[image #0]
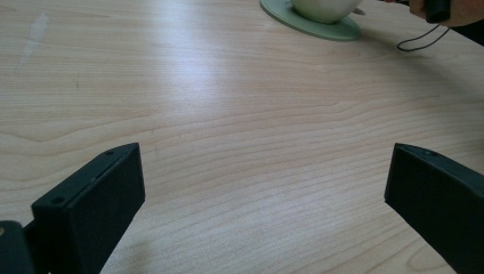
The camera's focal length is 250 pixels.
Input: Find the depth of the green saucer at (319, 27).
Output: 0.340m
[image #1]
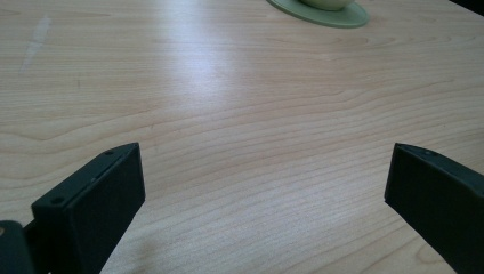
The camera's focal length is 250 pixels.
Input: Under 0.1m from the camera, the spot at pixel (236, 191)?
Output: No
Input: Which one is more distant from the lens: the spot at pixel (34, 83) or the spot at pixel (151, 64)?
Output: The spot at pixel (151, 64)
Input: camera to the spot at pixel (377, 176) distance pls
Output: 0.160m
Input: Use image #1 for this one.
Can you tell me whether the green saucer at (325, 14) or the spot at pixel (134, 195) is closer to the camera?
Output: The spot at pixel (134, 195)
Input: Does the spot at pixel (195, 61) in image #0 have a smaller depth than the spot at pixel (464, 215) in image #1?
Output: No
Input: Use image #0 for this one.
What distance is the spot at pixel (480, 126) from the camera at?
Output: 0.261m
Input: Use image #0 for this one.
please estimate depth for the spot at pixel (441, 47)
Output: 0.427m
